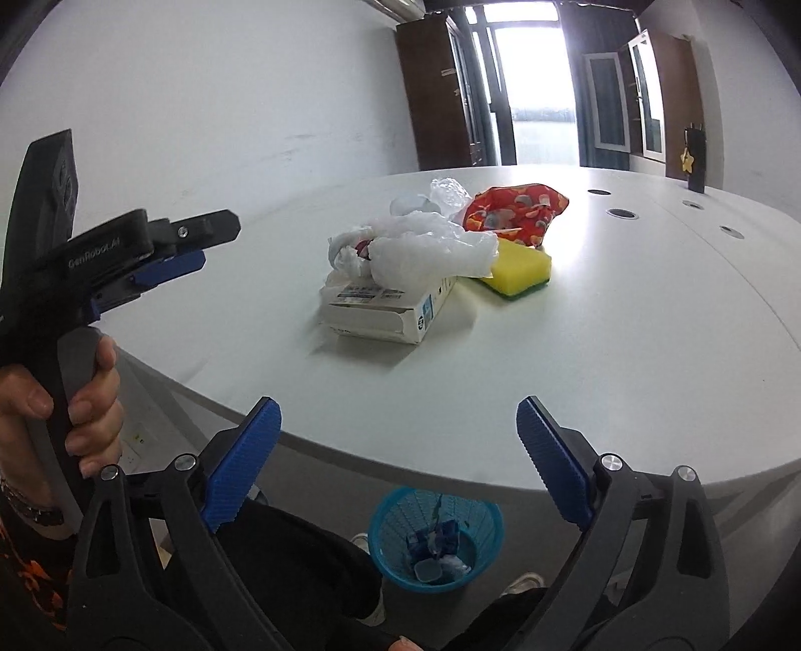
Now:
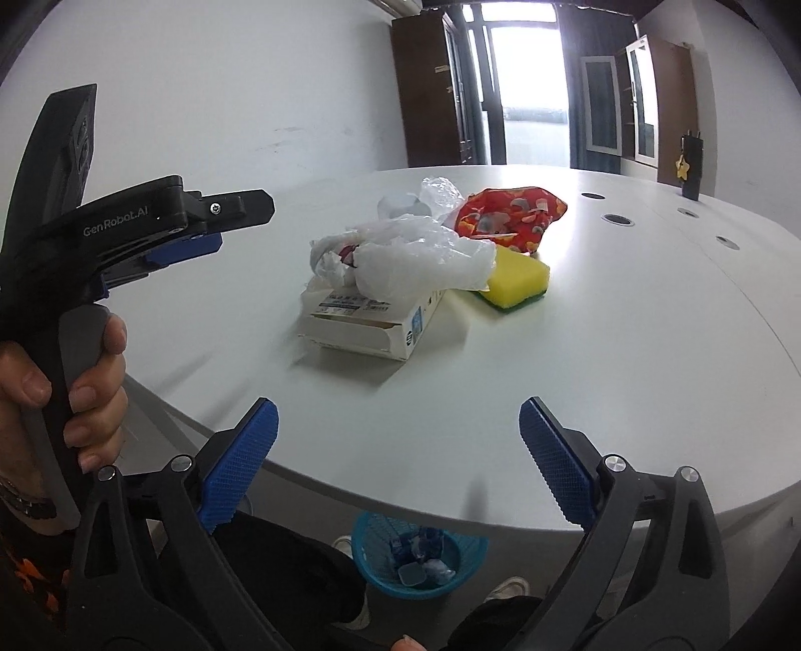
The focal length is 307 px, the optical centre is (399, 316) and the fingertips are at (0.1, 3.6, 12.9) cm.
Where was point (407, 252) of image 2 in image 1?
[416, 243]
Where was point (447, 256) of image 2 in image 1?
[452, 246]
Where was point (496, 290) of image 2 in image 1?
[500, 278]
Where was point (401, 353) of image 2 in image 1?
[414, 337]
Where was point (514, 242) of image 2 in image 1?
[519, 236]
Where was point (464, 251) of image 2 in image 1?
[468, 241]
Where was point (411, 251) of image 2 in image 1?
[419, 242]
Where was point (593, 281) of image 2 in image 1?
[595, 271]
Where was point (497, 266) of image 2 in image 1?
[499, 256]
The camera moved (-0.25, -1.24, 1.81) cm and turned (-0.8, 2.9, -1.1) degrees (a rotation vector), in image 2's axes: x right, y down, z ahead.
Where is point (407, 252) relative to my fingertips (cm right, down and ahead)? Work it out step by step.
Same point in image 1: (416, 243)
Lens distortion: small
Corrected for the turn = (416, 243) rotated by (0.8, -2.9, 1.1) degrees = (402, 239)
Disparity in y = 239 − 252 = -13 px
Pixels from centre = 239 − 316 = -77 px
Depth = (focal length × move down − pixels from centre × move ahead) ÷ disparity = (307 × (-1.24) − (-77) × 1.81) ÷ (-13) = (-380.68 − (-139.37)) ÷ (-13) = -241.31 ÷ (-13) = 18.6 cm
Right of the camera = (x − centre x) × depth ÷ focal length = (407 − 399) × 18.6 ÷ 307 = 0.5 cm
Down from the camera = (y − centre y) × depth ÷ focal length = (252 − 316) × 18.6 ÷ 307 = -3.9 cm
Offset = (right, down, depth) − fingertips = (0.5, -3.9, 18.6) − (0.1, 3.6, 12.9) = (0.4, -7.5, 5.7) cm
Between the fingers? no
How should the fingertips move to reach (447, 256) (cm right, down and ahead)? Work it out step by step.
Same point in image 1: (452, 246)
Lens distortion: too large to triangulate
Estimated depth ≈ 17.8 cm
Right of the camera ≈ 2.9 cm
Down from the camera ≈ -3.6 cm
Offset = (right, down, depth) − fingertips = (2.9, -3.6, 17.8) − (0.1, 3.6, 12.9) = (2.8, -7.2, 4.9) cm
Between the fingers? no
